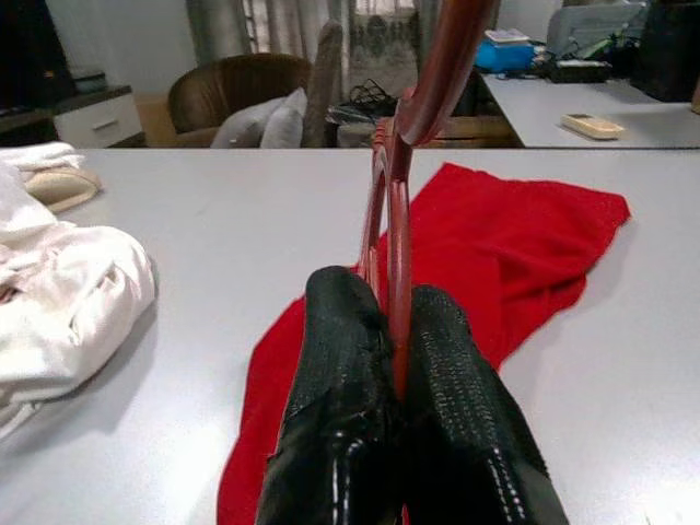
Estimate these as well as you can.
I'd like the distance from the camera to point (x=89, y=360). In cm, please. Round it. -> 29 centimetres
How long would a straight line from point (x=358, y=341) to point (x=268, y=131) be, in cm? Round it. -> 150 centimetres
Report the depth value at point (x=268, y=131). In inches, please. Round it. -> 58 inches
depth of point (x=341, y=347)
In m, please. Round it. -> 0.06 metres
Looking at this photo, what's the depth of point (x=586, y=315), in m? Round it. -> 0.34 metres
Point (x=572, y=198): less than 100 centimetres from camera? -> Yes
